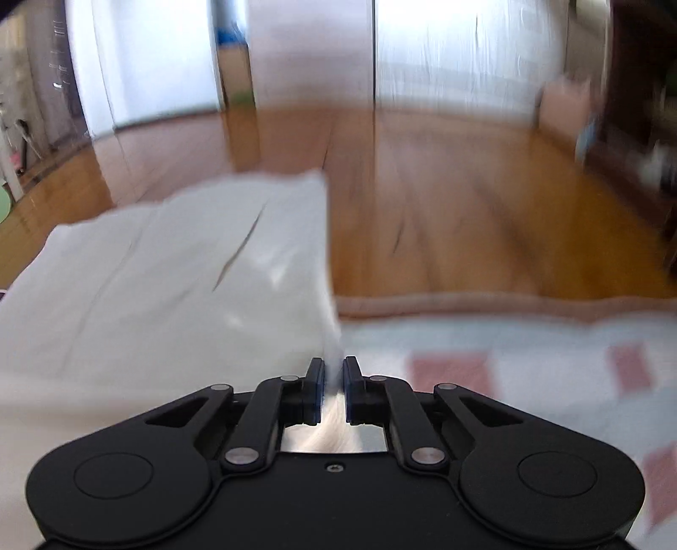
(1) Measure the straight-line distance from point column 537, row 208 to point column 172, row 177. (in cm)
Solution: The distance of point column 537, row 208 from point column 172, row 177 is about 69.9 cm.
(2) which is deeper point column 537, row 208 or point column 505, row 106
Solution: Of point column 537, row 208 and point column 505, row 106, the one farther from the camera is point column 505, row 106.
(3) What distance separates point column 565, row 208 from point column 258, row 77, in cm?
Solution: Point column 565, row 208 and point column 258, row 77 are 105.7 cm apart.
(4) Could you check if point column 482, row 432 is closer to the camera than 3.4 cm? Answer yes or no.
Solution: No
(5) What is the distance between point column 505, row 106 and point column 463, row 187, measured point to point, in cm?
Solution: As the crow flies, point column 505, row 106 to point column 463, row 187 is 74.9 cm.
